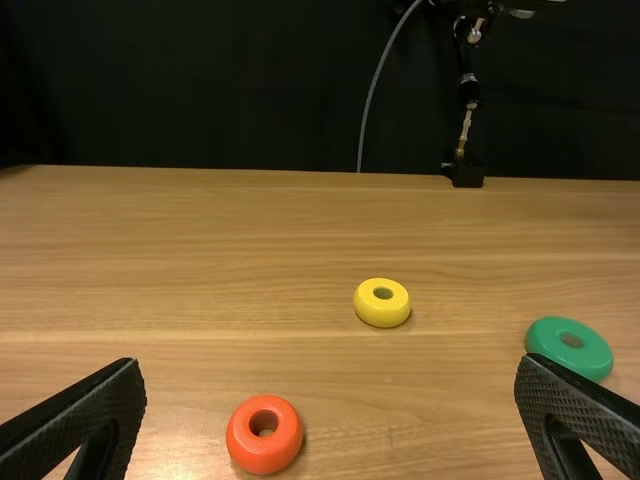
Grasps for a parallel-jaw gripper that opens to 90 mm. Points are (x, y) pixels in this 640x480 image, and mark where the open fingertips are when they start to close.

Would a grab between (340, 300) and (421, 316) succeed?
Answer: Yes

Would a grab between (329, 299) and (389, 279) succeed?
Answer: No

